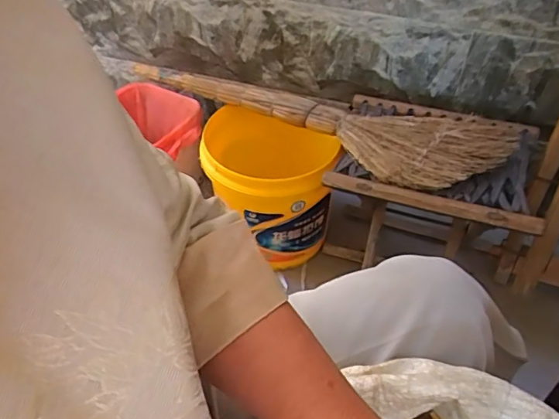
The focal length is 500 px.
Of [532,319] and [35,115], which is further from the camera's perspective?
[532,319]

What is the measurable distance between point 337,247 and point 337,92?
0.334 m

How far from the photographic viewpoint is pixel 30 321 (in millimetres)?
135

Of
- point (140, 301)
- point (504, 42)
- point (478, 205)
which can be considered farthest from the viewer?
point (504, 42)

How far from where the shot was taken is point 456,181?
73.2 cm

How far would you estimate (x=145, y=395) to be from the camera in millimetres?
143

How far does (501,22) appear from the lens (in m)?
0.865

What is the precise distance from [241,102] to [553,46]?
0.561 meters

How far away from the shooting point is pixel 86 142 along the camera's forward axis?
0.159 metres

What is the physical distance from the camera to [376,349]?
0.430 m

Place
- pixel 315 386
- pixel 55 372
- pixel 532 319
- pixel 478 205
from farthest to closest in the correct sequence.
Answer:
pixel 532 319 → pixel 478 205 → pixel 315 386 → pixel 55 372

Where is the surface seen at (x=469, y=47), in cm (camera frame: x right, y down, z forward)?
(35.1, -30.0, 91.5)

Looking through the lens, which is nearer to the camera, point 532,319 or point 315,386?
point 315,386

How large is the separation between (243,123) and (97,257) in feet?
3.122

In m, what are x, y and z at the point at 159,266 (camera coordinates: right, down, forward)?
(-0.040, 0.019, 0.163)

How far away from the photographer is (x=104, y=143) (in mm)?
162

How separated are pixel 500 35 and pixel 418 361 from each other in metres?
0.698

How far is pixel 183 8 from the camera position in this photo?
1.053 m

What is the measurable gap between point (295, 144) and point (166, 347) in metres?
0.928

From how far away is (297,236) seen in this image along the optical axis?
0.947 m

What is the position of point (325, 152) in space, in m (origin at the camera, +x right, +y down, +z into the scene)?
(0.096, -0.119, 1.034)

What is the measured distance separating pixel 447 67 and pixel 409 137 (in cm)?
23.7

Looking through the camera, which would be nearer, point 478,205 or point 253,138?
point 478,205
